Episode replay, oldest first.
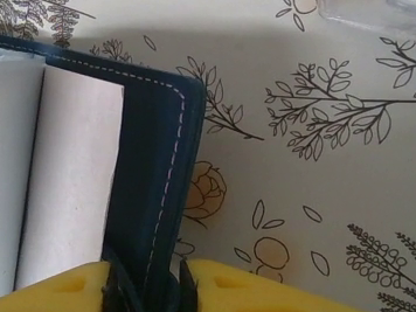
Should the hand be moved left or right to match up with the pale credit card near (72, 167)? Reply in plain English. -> The pale credit card near (72, 167) is positioned to the gripper's left.
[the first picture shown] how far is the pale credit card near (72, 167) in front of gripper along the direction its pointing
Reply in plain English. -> The forward offset of the pale credit card near (72, 167) from the gripper's fingertips along the tool axis is 2.1 centimeters.
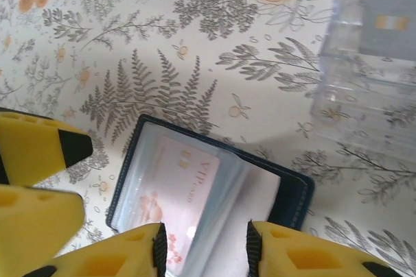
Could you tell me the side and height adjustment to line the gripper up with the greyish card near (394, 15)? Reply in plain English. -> To point right at the greyish card near (394, 15), I need to shift 7.7 centimeters to the right and 6.9 centimeters up.
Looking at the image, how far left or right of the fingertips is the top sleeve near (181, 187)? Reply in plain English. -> To be in line with the top sleeve near (181, 187), the fingertips should slide 1.7 centimeters to the left.
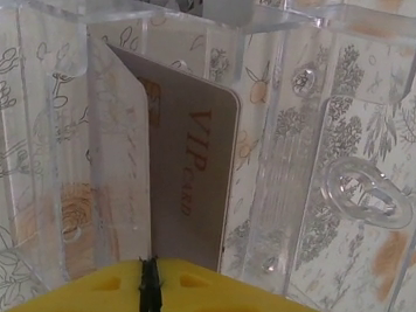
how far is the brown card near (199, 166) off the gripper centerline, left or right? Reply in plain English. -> The side-to-side move that centers the gripper on the brown card near (199, 166) is 1.2 centimeters to the right.
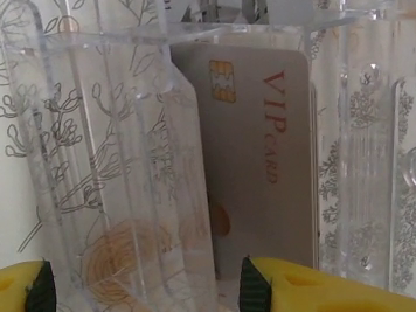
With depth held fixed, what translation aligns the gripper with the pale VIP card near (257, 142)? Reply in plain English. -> Getting the TCP in line with the pale VIP card near (257, 142) takes 2.9 centimeters to the right and 1.2 centimeters up.
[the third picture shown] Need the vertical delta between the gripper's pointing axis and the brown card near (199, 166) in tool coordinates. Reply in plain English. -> In the gripper's frame, the brown card near (199, 166) sits relative to its pointing line, up or down, at 1.4 centimeters up.
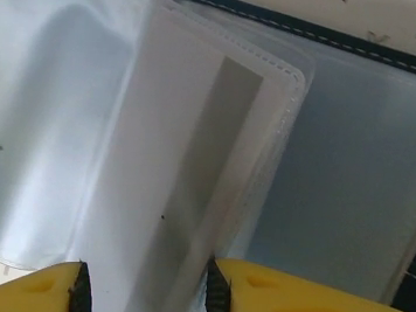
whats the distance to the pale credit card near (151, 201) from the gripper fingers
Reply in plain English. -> Straight-line range from the fingertips to the pale credit card near (151, 201): 2.3 centimeters.
